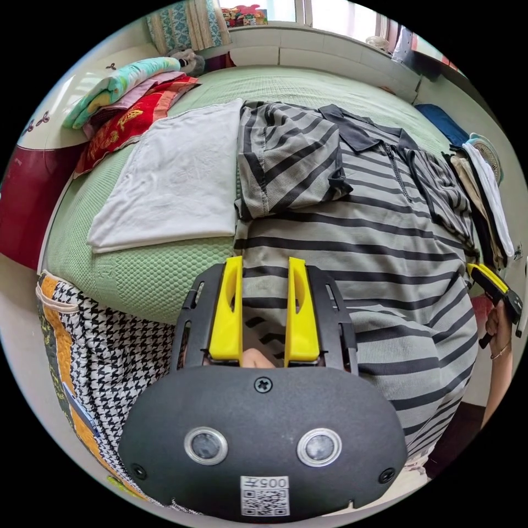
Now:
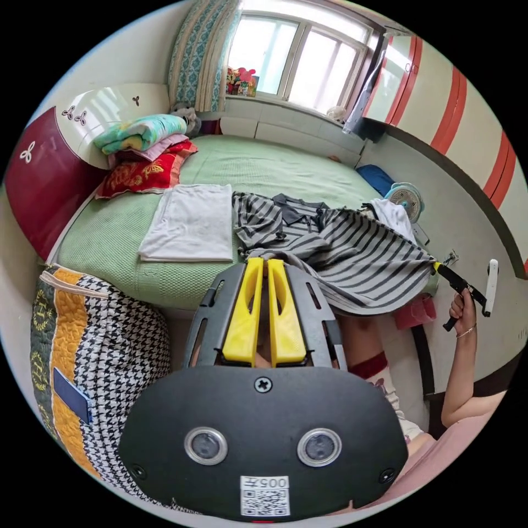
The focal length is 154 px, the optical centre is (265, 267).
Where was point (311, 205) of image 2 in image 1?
[385, 130]
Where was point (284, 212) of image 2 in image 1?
[343, 130]
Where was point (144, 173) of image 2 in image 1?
[119, 125]
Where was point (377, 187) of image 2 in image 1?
[444, 132]
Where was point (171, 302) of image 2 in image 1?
[141, 315]
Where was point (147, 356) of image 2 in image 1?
[150, 357]
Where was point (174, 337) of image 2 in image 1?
hidden
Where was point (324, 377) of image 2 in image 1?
on the gripper
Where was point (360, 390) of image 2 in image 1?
on the gripper
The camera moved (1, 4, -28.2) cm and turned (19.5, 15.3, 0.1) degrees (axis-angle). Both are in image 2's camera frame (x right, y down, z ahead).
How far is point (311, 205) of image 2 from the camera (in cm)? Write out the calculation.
Match in image 1: (385, 130)
Lens distortion: too large to triangulate
Depth ~ 69.9 cm
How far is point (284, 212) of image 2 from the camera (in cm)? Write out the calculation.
Match in image 1: (343, 130)
Lens distortion: too large to triangulate
Depth ~ 61.9 cm
